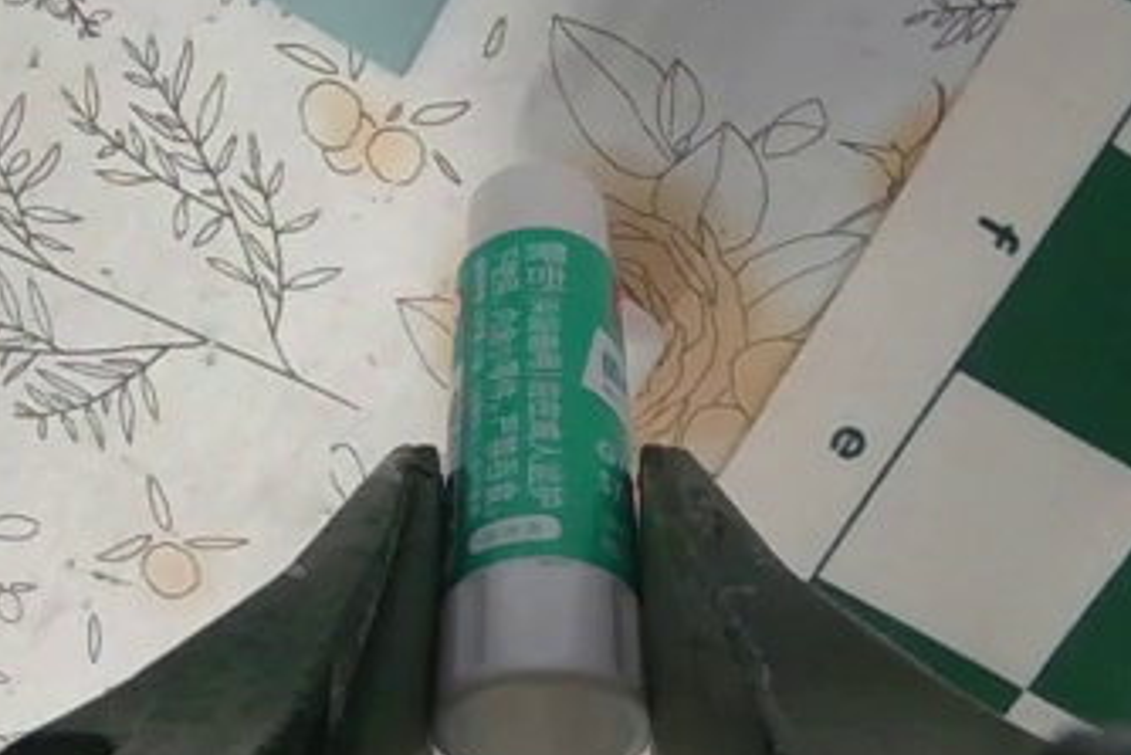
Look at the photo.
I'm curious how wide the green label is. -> Width-wise, the green label comes in at 1.7 cm.
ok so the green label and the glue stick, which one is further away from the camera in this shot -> For the green label versus the glue stick, the deeper object is the green label.
